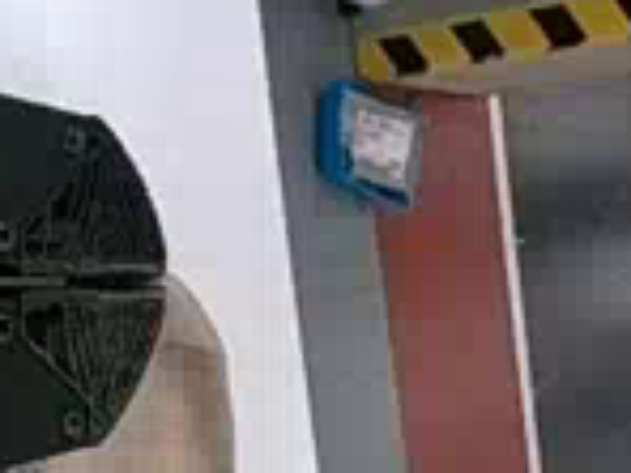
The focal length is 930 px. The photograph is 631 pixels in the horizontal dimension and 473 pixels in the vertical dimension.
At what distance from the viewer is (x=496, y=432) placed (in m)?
2.84

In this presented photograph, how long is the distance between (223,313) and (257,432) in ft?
0.20

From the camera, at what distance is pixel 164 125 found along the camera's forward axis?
1.346 ft

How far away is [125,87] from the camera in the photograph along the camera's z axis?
39.5cm

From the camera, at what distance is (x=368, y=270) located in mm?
2199

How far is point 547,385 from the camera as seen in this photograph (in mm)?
3295

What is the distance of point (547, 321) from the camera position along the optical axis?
335.0cm

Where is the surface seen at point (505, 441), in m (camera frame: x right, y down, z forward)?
(0.610, 0.658, 2.884)

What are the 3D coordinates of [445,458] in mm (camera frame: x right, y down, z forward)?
(362, 613, 2503)

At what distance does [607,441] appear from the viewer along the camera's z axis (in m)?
3.91

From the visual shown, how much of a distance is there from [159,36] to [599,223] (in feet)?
12.74

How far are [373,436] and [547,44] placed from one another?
3.216 feet

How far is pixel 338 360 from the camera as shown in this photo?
2052 millimetres

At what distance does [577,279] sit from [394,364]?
1665mm

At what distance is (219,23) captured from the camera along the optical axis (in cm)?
44.6

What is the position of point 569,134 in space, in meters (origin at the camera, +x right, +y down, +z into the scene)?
(1.068, -0.430, 3.785)

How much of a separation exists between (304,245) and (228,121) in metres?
1.54

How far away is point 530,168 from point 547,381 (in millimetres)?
788
